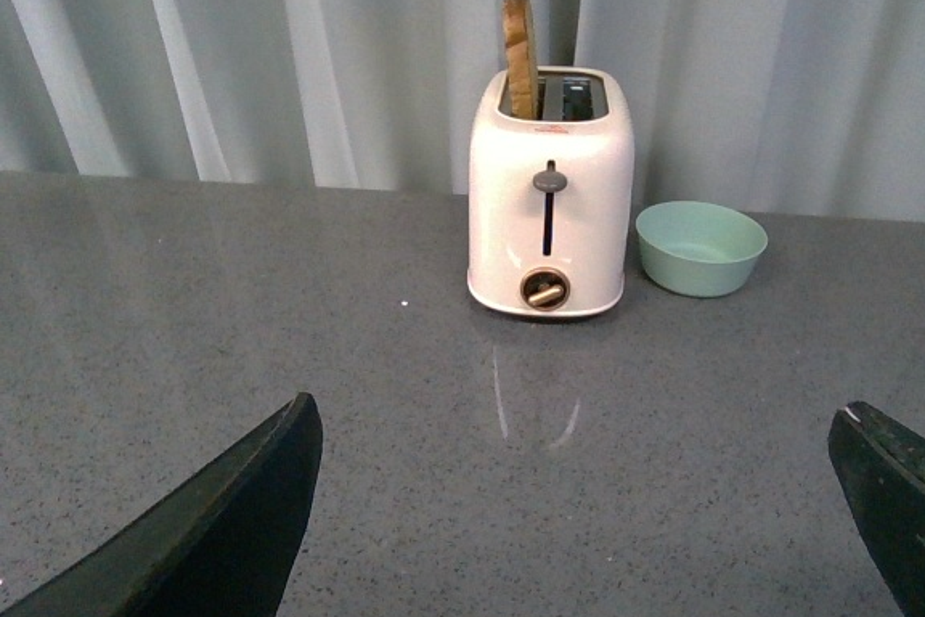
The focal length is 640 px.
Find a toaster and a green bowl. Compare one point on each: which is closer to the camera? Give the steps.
Toaster: at (548, 179), depth ≈ 44.3 cm
Green bowl: at (694, 240), depth ≈ 65.6 cm
Depths: 44.3 < 65.6
Closer to the camera: toaster
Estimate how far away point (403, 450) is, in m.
0.421
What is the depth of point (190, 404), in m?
0.458
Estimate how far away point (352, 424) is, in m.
0.441
